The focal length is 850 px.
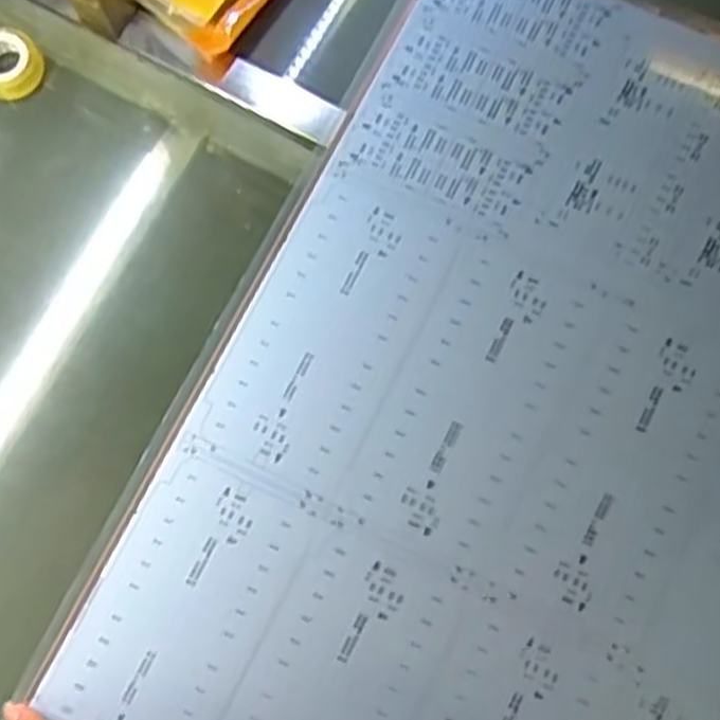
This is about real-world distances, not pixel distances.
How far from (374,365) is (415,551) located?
12.1 cm

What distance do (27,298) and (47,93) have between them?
0.147m

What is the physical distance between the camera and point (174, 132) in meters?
0.593

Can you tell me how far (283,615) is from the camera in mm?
503

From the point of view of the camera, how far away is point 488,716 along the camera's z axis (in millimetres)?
477

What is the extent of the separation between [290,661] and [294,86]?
38.0cm

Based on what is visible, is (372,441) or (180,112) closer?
(372,441)

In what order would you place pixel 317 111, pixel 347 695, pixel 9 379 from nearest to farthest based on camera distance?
pixel 347 695 → pixel 9 379 → pixel 317 111

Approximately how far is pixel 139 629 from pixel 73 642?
4.1 centimetres

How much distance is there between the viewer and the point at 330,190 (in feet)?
1.907

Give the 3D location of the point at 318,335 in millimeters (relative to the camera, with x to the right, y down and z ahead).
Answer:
(-26, -14, 553)

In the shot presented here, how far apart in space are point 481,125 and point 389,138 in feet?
0.206

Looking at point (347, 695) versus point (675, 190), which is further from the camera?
point (675, 190)

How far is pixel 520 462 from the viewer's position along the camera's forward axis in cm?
52.3

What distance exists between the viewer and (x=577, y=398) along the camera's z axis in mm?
536

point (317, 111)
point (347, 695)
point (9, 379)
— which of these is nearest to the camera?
point (347, 695)

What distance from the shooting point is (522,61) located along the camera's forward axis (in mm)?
605

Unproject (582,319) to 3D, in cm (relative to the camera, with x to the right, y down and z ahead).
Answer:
(14.5, -2.4, 55.3)

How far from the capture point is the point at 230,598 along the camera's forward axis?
504 mm

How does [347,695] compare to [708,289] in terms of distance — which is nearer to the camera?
[347,695]

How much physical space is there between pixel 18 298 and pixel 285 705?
314mm

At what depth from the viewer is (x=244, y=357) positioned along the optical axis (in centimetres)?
54.9

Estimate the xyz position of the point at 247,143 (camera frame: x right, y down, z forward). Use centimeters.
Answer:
(-7.5, -14.1, 59.2)
